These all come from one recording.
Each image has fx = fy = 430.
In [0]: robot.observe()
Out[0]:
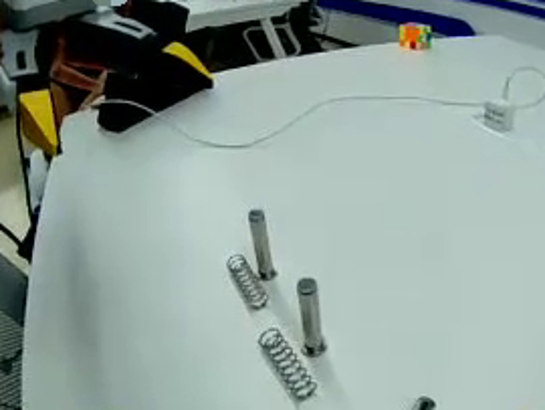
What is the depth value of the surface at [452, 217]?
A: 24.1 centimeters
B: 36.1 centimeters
B
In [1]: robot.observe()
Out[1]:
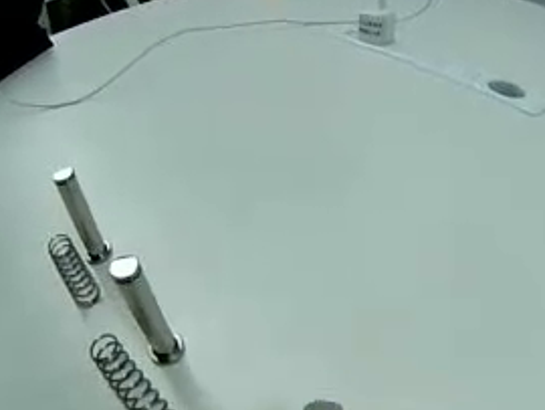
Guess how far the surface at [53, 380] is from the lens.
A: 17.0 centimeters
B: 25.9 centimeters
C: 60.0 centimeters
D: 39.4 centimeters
A
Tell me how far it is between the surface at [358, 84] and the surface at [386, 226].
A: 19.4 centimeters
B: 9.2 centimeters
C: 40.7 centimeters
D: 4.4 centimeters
A
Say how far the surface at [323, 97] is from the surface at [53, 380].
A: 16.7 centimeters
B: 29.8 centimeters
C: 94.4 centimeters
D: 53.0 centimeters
B
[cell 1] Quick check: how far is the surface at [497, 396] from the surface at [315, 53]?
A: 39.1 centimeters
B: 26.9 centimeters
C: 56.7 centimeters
A
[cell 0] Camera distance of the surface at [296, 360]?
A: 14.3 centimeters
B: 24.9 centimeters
B
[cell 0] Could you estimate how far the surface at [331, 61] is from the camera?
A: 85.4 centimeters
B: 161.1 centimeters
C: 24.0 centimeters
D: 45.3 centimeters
A
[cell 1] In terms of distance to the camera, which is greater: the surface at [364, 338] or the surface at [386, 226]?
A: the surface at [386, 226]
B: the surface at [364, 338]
A
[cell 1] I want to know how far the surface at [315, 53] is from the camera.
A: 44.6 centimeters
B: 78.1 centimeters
A
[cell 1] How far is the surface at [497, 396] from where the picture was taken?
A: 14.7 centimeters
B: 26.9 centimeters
A
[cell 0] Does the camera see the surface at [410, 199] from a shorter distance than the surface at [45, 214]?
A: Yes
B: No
A
